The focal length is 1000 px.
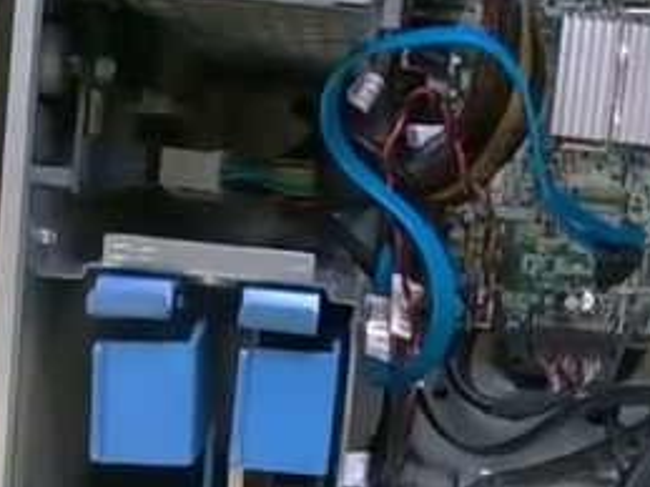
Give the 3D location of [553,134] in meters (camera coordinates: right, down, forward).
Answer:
(0.078, -0.037, 0.335)

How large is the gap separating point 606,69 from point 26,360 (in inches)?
8.48

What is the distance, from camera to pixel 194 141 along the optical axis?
1.020 feet

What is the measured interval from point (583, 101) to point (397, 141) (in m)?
0.078

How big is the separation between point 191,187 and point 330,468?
0.085m

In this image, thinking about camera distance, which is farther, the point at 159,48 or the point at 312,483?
the point at 159,48

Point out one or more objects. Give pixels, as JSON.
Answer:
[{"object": "blue cable", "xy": [518, 94]}]

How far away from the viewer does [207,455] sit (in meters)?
0.227

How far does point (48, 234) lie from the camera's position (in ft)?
0.700

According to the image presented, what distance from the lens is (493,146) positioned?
282mm

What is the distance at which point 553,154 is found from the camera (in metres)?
0.339

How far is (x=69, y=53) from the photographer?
21.9 cm

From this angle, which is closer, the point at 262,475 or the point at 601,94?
the point at 262,475

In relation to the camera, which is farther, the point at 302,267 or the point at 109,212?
the point at 109,212

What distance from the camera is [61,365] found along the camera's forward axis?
9.33 inches

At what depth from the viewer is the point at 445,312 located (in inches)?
9.53

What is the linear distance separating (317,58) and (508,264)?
0.357 feet

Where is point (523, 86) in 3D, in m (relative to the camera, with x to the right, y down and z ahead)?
(0.048, -0.038, 0.238)
